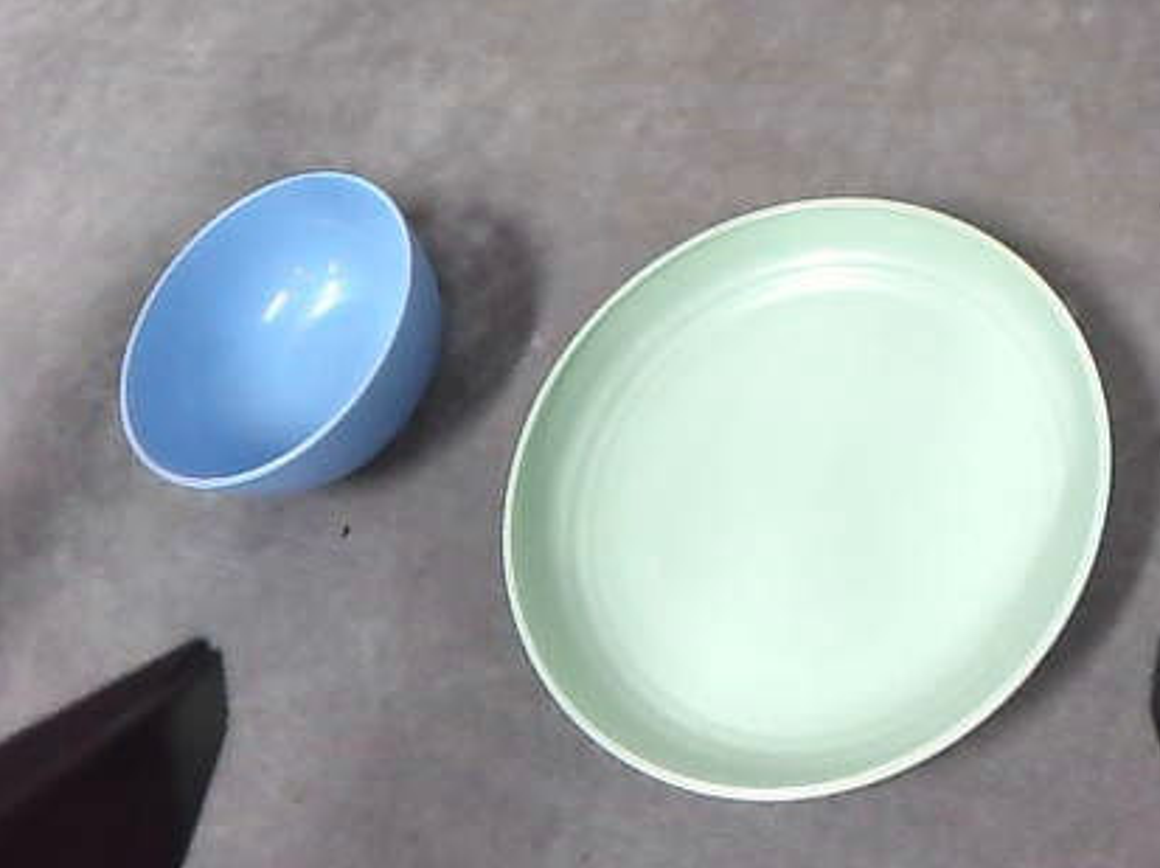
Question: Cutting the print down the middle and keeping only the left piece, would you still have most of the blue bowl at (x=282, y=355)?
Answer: Yes

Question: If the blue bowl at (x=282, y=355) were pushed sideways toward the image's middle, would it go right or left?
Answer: Right

